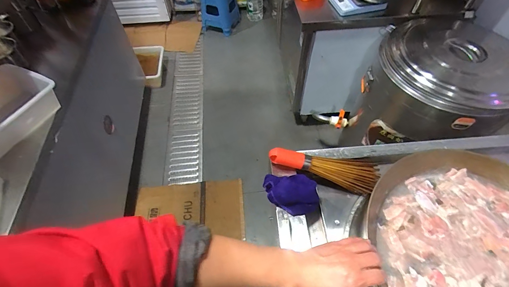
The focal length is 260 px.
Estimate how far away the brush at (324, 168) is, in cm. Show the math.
Edges: (269, 159), (380, 177)
True size across the view ≈ 32.4 cm
Size in the image = √((380 − 269)² + (177 − 159)²) = 112 px
Distance from the camera = focal length × true size / size in the image = 260 × 32.4 / 112 = 75.2 cm
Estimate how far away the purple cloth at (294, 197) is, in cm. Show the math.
Edges: (267, 196), (318, 196)
True size across the view ≈ 13.7 cm
Size in the image = 318 − 267 = 51 px
Distance from the camera = focal length × true size / size in the image = 260 × 13.7 / 51 = 69.8 cm
